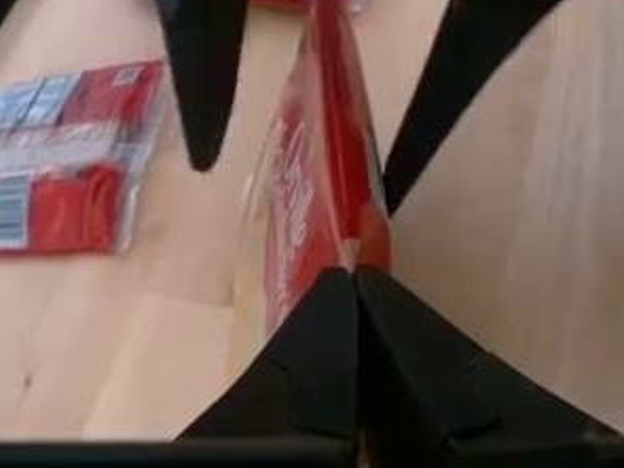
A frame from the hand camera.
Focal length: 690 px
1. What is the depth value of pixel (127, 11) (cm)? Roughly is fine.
38
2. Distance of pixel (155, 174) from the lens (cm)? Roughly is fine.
31
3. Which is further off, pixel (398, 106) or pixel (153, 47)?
pixel (153, 47)
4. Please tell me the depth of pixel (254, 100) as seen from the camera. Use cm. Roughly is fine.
30
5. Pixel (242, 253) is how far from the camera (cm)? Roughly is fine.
27
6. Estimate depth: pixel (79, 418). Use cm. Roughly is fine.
26
